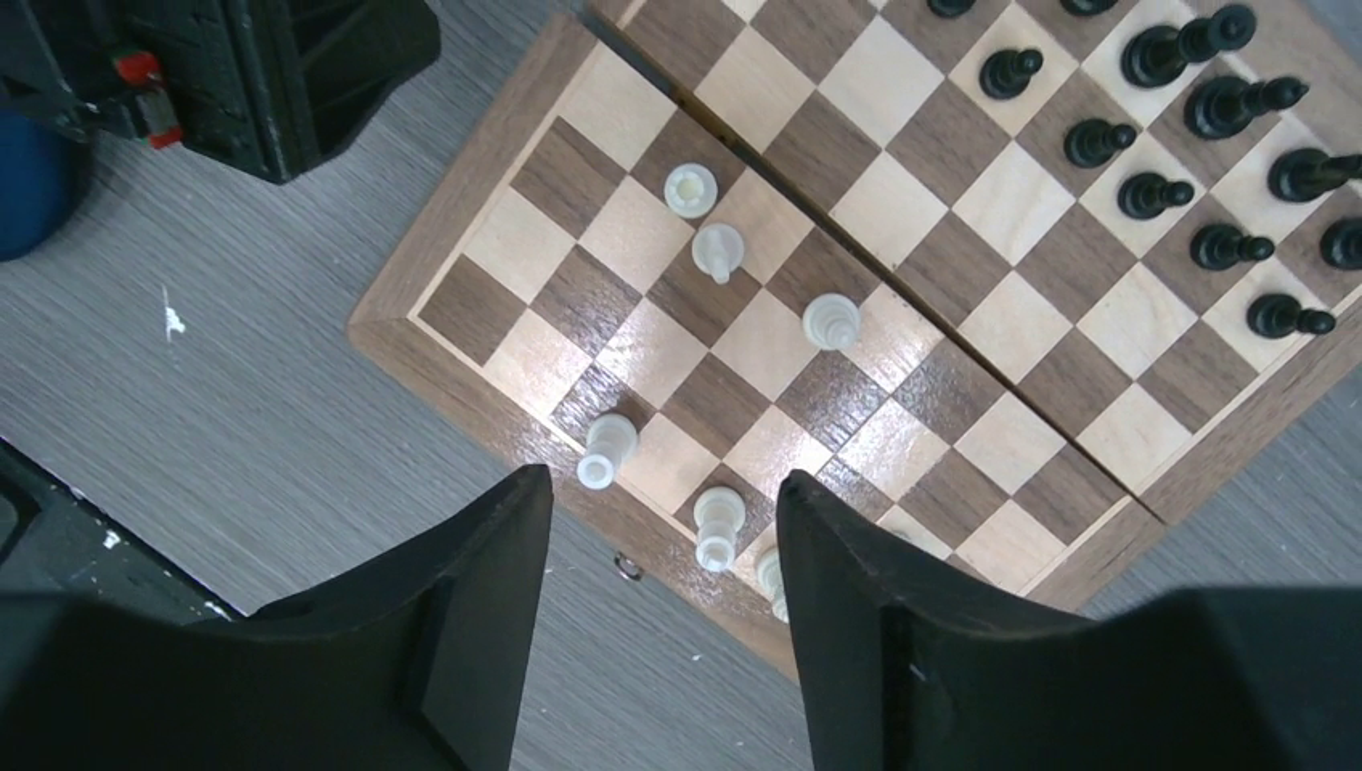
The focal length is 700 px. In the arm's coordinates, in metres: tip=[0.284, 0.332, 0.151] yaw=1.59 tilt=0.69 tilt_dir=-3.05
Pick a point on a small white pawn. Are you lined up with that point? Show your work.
Small white pawn: at (612, 434)
Where the gripper would land if lowered straight down: (680, 387)
Offset right in the image ≈ -0.024 m
Offset up in the image ≈ -0.017 m
Image right, in the arm's axes = (cos(yaw), sin(yaw)) = (cos(1.59), sin(1.59)) = (-0.019, 1.000)
Image up, in the arm's axes = (-sin(yaw), cos(yaw)) = (-1.000, -0.019)
Move = offset right × image right + offset up × image up = -0.024 × (-0.019, 1.000) + (-0.017) × (-1.000, -0.019) = (0.017, -0.024) m
New position = tip + move = (0.284, 0.332) + (0.017, -0.024) = (0.301, 0.308) m
Distance to move = √(0.017² + (-0.024)²) = 0.029 m
Lined up (within 0.02 m)? 0.029 ≥ 0.02, so no
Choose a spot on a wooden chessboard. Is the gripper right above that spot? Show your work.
Wooden chessboard: at (546, 317)
Where the gripper would land if lowered straight down: (680, 387)
Offset right in the image ≈ -0.049 m
Offset up in the image ≈ 0.026 m
Image right, in the arm's axes = (cos(yaw), sin(yaw)) = (cos(1.59), sin(1.59)) = (-0.019, 1.000)
Image up, in the arm's axes = (-sin(yaw), cos(yaw)) = (-1.000, -0.019)
Move = offset right × image right + offset up × image up = -0.049 × (-0.019, 1.000) + 0.026 × (-1.000, -0.019) = (-0.025, -0.049) m
New position = tip + move = (0.284, 0.332) + (-0.025, -0.049) = (0.259, 0.283) m
Distance to move = √((-0.025)² + (-0.049)²) = 0.055 m
Lined up (within 0.02 m)? 0.055 ≥ 0.02, so no
